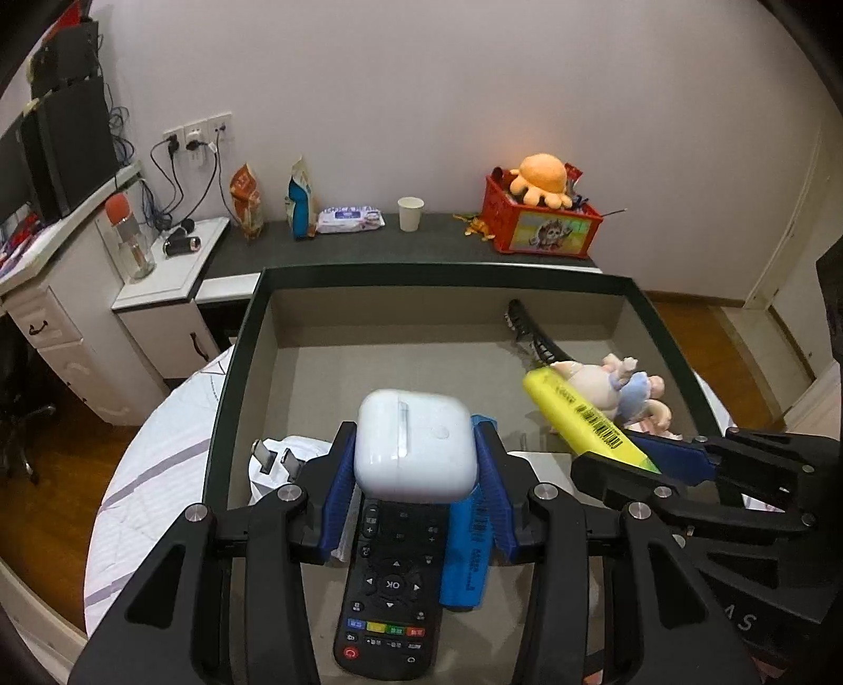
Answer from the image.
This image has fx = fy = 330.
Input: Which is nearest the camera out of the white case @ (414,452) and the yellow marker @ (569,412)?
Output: The white case.
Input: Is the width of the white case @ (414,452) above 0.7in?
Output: Yes.
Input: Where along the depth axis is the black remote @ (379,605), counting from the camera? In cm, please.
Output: 11.0cm.
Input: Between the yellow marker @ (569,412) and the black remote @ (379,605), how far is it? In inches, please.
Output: 4.8in.
